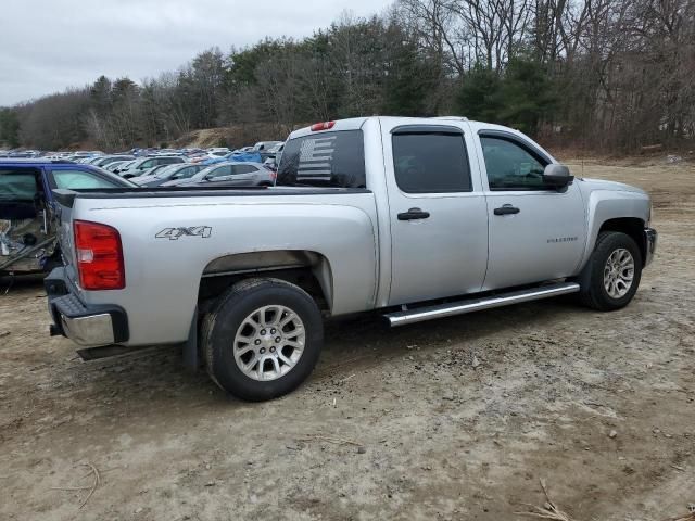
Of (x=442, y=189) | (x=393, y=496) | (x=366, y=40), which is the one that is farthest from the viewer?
(x=366, y=40)

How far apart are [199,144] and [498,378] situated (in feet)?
260

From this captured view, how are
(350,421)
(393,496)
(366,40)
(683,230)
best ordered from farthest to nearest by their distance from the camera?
(366,40) → (683,230) → (350,421) → (393,496)

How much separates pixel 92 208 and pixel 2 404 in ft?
5.99

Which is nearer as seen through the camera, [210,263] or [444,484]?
[444,484]

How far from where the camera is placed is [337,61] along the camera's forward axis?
2511 inches

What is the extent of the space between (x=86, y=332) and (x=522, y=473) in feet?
8.42

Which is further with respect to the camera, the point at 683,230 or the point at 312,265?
the point at 683,230

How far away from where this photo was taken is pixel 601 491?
2.80 m

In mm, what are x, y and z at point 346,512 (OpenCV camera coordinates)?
(-3, 1210, 2668)

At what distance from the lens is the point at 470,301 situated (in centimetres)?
467

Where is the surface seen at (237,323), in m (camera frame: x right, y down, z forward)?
(-0.70, 0.41, 3.56)

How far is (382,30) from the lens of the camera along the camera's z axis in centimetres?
6141

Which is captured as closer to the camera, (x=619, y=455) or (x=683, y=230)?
(x=619, y=455)

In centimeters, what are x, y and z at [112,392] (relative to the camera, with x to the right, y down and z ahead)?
(-173, 97, 411)

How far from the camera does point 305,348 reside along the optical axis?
3.85 m

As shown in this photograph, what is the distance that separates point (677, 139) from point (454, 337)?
31604 millimetres

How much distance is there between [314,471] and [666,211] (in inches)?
537

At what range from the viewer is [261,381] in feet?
12.2

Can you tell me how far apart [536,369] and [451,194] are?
4.94 ft

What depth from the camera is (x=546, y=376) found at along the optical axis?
4137 millimetres

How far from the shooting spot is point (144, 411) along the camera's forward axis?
3773mm

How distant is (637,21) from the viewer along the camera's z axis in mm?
33031
